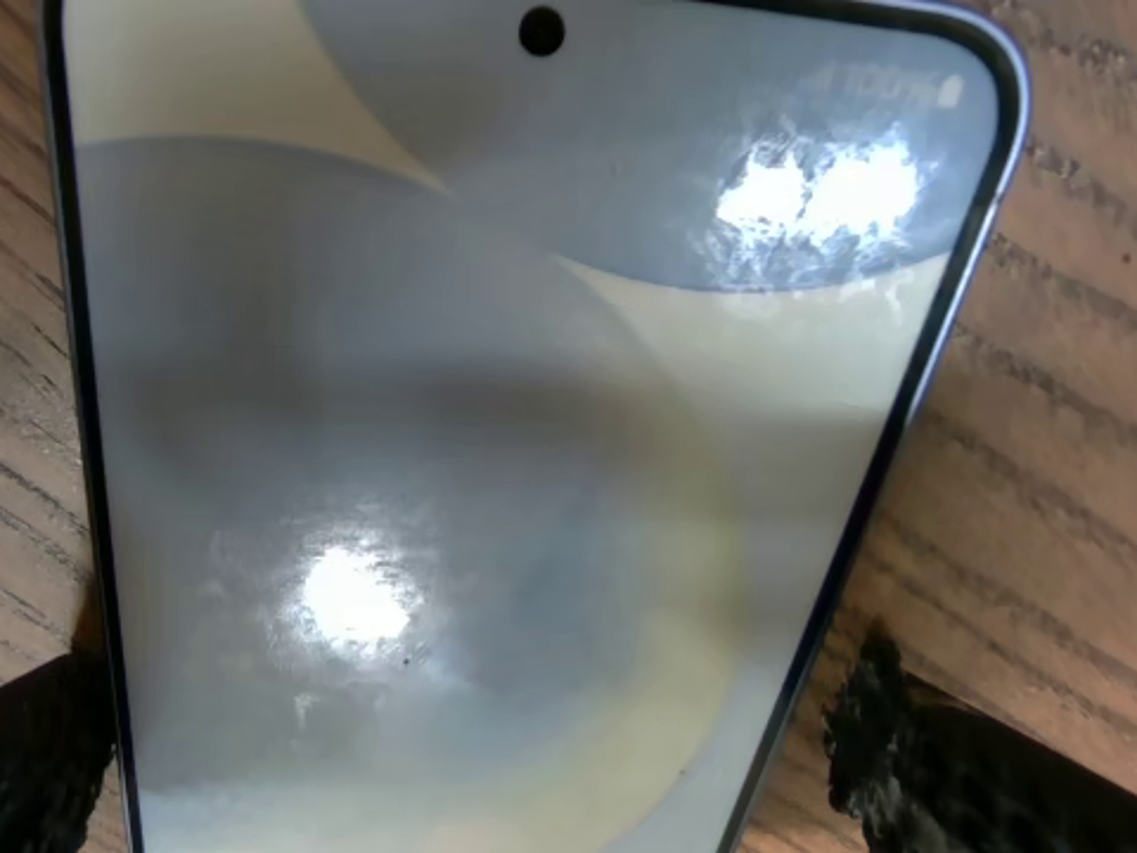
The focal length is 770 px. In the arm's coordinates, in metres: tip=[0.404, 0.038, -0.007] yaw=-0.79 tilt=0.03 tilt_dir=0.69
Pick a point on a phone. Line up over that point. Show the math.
Phone: pixel (517, 259)
Where the gripper would land: (477, 700)
Error right in the image ~ 0.003 m
Error up in the image ~ 0.056 m
Image right, in the arm's axes = (cos(yaw), sin(yaw)) = (cos(-0.79), sin(-0.79)) = (0.704, -0.710)
Image up, in the arm's axes = (-sin(yaw), cos(yaw)) = (0.710, 0.704)
Move = error right * image right + error up * image up = 0.003 * (0.704, -0.710) + 0.056 * (0.710, 0.704) = (0.042, 0.037) m
Goal = tip + move = (0.404, 0.038) + (0.042, 0.037) = (0.446, 0.075) m
Distance to move = sqrt(0.042**2 + 0.037**2) = 0.056 m
Lined up before moving (within 0.02 m)? 0.056 >= 0.02, so no
